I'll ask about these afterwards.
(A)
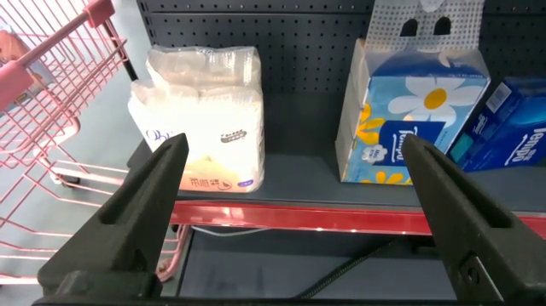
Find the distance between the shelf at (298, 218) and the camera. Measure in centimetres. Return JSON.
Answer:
{"estimate_cm": 41}
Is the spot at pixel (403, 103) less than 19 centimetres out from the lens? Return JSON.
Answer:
{"estimate": false}
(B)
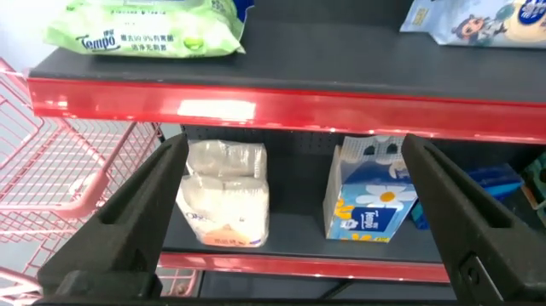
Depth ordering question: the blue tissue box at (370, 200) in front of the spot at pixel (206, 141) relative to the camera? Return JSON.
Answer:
{"estimate": true}
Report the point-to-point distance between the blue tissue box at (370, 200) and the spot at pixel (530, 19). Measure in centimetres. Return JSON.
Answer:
{"estimate_cm": 29}
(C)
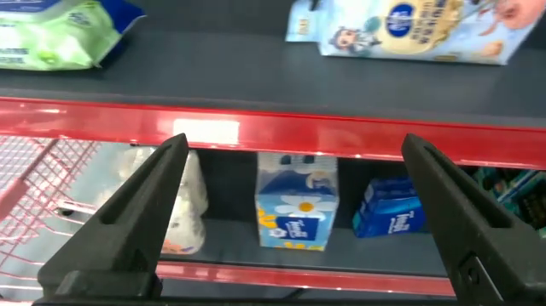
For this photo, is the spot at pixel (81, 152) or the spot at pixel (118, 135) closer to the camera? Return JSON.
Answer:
{"estimate": "spot at pixel (118, 135)"}
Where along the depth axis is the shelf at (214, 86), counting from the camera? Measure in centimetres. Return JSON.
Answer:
{"estimate_cm": 26}
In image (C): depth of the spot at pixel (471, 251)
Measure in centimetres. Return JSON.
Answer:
{"estimate_cm": 8}
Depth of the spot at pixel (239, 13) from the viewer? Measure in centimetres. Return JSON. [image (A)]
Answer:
{"estimate_cm": 47}
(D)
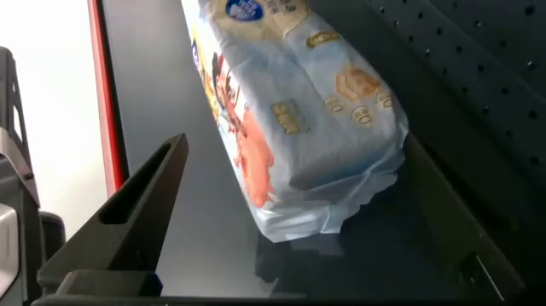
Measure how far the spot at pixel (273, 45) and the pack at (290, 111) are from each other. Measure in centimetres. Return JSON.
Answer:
{"estimate_cm": 4}
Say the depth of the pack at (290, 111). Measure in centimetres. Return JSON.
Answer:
{"estimate_cm": 12}
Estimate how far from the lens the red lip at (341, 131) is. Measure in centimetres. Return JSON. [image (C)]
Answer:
{"estimate_cm": 25}
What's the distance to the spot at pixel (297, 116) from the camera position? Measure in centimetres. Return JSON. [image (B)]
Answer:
{"estimate_cm": 26}
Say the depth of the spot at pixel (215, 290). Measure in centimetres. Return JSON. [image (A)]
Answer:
{"estimate_cm": 68}
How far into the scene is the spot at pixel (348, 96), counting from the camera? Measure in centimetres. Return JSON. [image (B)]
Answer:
{"estimate_cm": 25}
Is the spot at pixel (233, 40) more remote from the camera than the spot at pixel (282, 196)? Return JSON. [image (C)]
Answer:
{"estimate": false}
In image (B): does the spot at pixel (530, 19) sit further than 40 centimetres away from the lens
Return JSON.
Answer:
{"estimate": false}
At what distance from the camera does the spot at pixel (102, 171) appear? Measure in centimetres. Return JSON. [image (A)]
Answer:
{"estimate_cm": 90}
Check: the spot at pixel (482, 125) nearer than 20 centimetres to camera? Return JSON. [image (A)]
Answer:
{"estimate": false}
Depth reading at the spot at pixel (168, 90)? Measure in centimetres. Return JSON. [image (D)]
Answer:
{"estimate_cm": 25}
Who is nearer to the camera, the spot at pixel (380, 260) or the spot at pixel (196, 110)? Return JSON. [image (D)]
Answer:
{"estimate": "spot at pixel (380, 260)"}
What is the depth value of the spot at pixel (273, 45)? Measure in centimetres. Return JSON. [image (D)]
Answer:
{"estimate_cm": 14}
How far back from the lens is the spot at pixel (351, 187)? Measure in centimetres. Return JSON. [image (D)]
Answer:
{"estimate_cm": 13}
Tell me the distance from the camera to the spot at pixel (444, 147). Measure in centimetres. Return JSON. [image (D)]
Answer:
{"estimate_cm": 22}
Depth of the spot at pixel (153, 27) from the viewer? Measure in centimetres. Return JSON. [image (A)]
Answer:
{"estimate_cm": 50}
